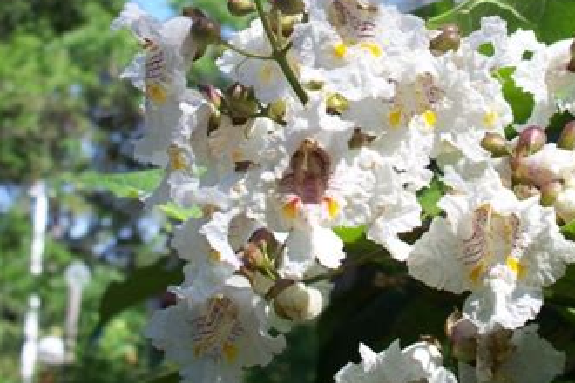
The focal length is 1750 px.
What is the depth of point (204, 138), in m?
0.631
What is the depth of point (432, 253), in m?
0.615
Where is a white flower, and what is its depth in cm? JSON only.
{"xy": [492, 251], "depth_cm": 60.7}
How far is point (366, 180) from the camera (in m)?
0.614
